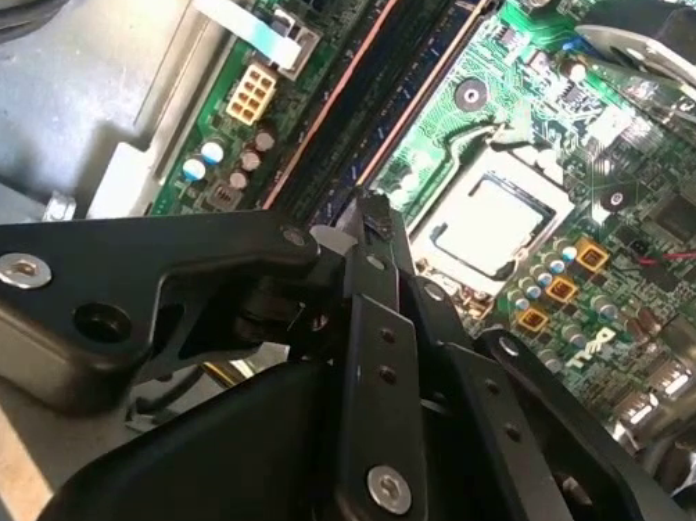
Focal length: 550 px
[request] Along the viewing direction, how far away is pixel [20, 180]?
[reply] Roughly 22.8 cm
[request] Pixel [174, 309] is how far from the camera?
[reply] Roughly 9.2 cm
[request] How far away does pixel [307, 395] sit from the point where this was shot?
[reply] Roughly 8.2 cm
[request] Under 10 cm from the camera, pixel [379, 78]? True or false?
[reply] False
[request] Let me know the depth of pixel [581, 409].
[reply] Roughly 10.6 cm
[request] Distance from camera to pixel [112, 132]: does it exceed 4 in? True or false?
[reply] True
